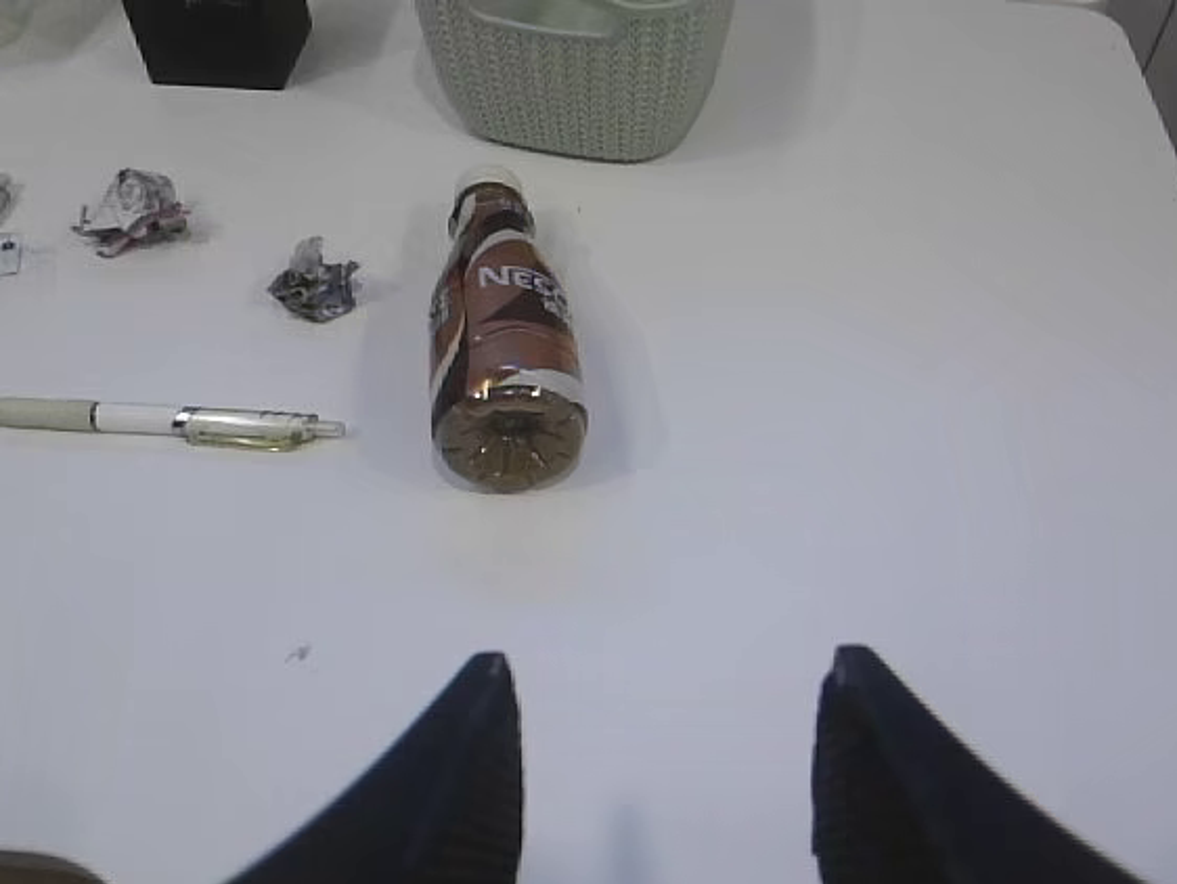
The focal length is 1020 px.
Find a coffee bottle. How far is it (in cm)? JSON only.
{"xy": [509, 409], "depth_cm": 36.8}
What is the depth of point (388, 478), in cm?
40.7
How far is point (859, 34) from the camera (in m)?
0.638
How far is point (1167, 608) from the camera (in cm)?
38.8
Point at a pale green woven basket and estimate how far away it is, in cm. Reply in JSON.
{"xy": [579, 78], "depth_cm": 49.2}
